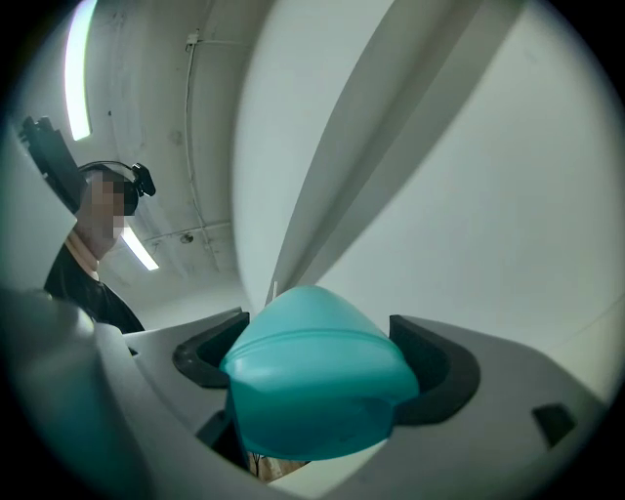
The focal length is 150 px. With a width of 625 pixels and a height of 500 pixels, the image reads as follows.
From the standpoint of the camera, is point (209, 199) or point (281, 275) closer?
point (281, 275)

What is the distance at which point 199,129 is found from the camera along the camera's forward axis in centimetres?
102.9

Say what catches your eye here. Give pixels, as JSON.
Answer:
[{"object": "bottle", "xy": [317, 385]}]

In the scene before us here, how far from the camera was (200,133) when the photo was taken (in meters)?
1.066

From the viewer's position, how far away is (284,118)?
37.9 centimetres

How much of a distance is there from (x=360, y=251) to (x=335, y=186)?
0.736ft

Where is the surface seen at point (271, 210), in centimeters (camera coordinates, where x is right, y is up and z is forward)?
(-18.2, 14.7, 58.2)

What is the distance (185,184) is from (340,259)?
2284 millimetres

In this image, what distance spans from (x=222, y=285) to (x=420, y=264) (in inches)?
144.75

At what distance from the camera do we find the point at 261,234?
78.7cm

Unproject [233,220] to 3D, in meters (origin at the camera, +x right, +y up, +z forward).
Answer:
(-1.070, 0.340, 1.757)

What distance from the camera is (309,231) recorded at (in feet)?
1.956

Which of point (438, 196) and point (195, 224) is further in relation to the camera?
point (195, 224)

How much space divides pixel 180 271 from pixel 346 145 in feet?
12.523

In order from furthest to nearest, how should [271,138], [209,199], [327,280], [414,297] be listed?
[209,199] > [327,280] > [271,138] > [414,297]

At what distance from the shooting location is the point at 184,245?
2226 millimetres

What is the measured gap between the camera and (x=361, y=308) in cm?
51.3

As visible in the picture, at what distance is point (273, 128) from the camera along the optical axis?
447 mm
